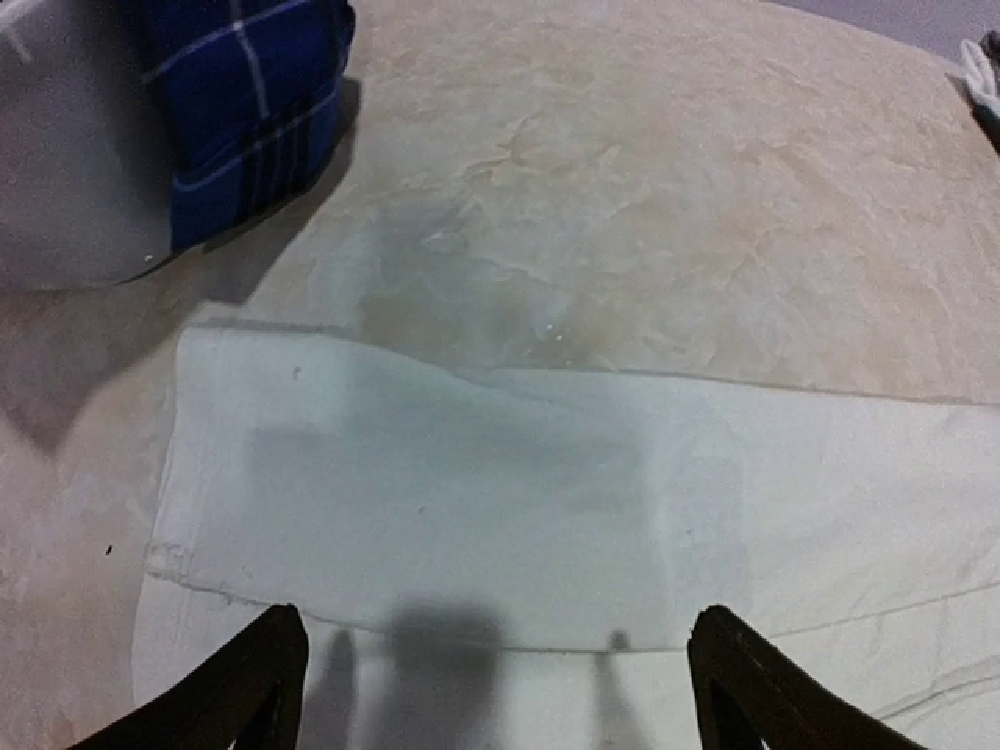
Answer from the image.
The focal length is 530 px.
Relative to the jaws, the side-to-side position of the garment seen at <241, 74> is 8.4 centimetres to the left.
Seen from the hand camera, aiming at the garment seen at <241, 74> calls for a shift up.
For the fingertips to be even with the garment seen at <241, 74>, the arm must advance 10.7 centimetres.
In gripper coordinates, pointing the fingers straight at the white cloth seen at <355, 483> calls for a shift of 5.0 centimetres to the left and 2.6 centimetres down.
